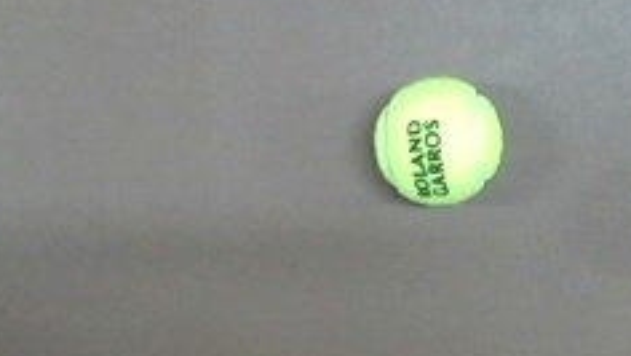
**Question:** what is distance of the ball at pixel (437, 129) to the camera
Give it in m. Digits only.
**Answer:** 0.531

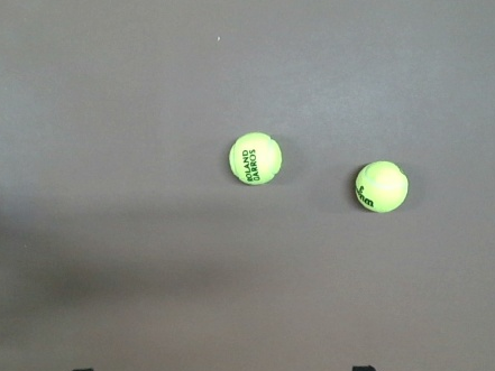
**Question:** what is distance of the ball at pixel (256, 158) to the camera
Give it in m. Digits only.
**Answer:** 0.549

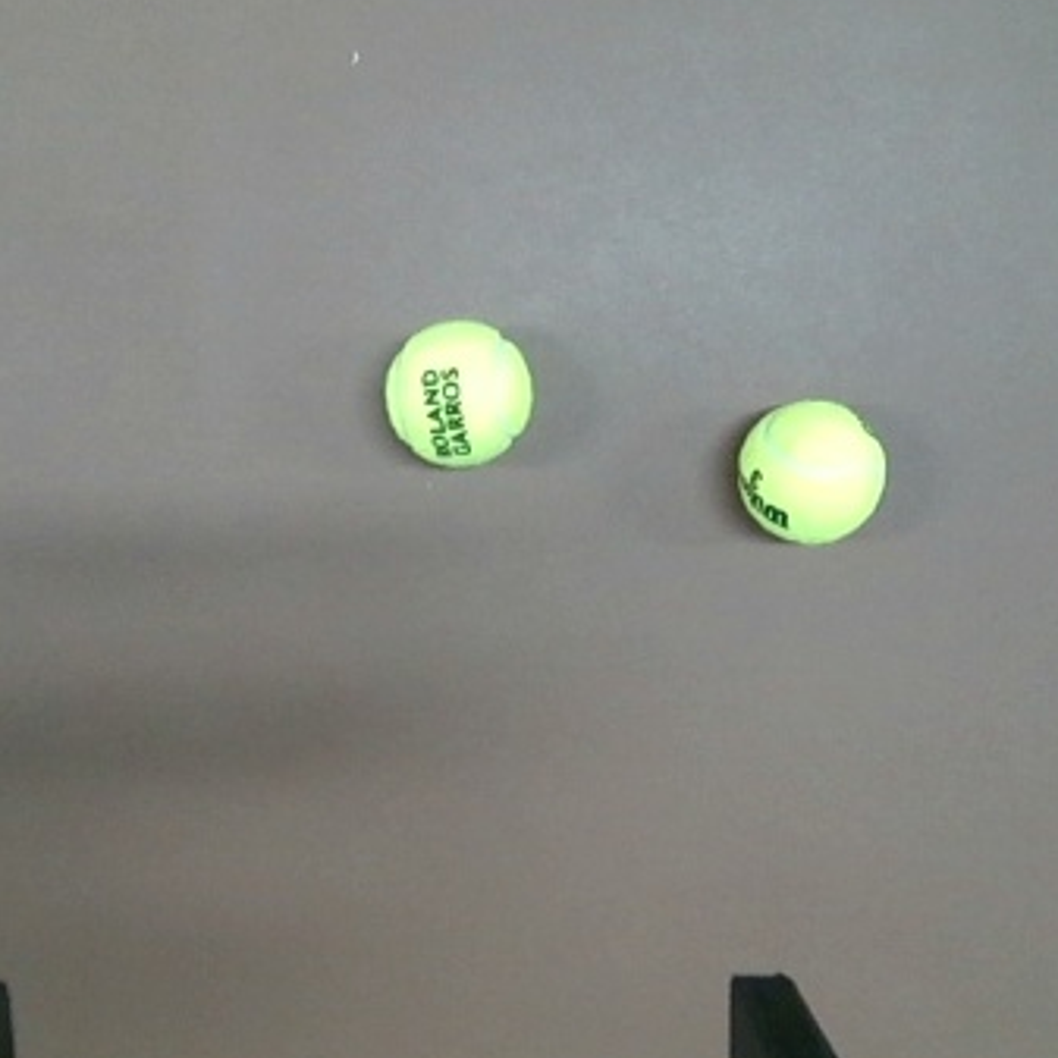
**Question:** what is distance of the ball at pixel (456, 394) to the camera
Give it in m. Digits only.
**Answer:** 0.549

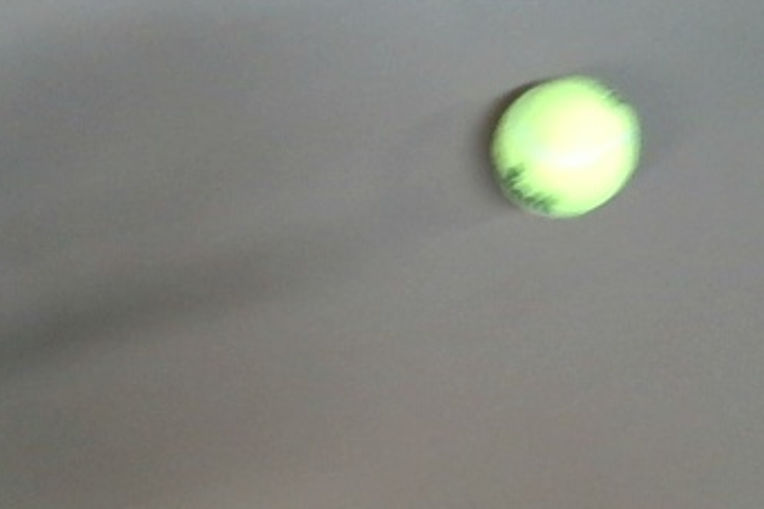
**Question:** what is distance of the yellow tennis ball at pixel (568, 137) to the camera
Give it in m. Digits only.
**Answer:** 0.412

